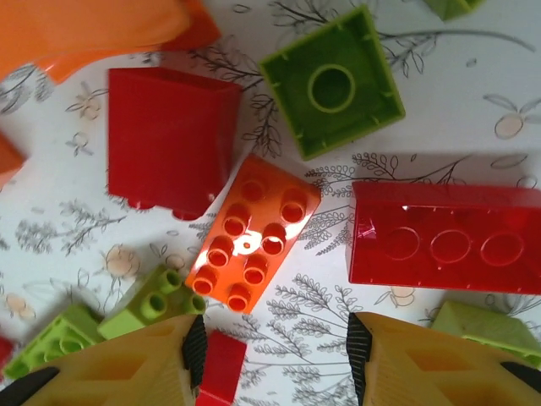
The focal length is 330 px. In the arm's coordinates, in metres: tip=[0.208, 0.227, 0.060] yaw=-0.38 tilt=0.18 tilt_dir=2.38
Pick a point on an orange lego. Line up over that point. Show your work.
Orange lego: at (269, 205)
Going straight down, the gripper lands at: (292, 257)
Error right in the picture ≈ -0.008 m
Error up in the picture ≈ 0.023 m
Picture right, in the arm's axes = (cos(yaw), sin(yaw)) = (cos(-0.38), sin(-0.38)) = (0.929, -0.371)
Picture up, in the arm's axes = (-sin(yaw), cos(yaw)) = (0.371, 0.929)
Move = error right × picture right + error up × picture up = -0.008 × (0.929, -0.371) + 0.023 × (0.371, 0.929) = (0.001, 0.024) m
Goal = tip + move = (0.208, 0.227) + (0.001, 0.024) = (0.209, 0.251) m
Length of the move = √(0.001² + 0.024²) = 0.024 m
Lined up before the move (within 0.02 m)? 0.024 ≥ 0.02, so no
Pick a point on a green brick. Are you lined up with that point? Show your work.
Green brick: at (331, 82)
Going straight down, the gripper lands at: (292, 257)
Error right in the picture ≈ 0.013 m
Error up in the picture ≈ 0.065 m
Picture right, in the arm's axes = (cos(yaw), sin(yaw)) = (cos(-0.38), sin(-0.38)) = (0.929, -0.371)
Picture up, in the arm's axes = (-sin(yaw), cos(yaw)) = (0.371, 0.929)
Move = error right × picture right + error up × picture up = 0.013 × (0.929, -0.371) + 0.065 × (0.371, 0.929) = (0.036, 0.056) m
Goal = tip + move = (0.208, 0.227) + (0.036, 0.056) = (0.244, 0.283) m
Length of the move = √(0.036² + 0.056²) = 0.067 m
Lined up (within 0.02 m)? 0.067 ≥ 0.02, so no
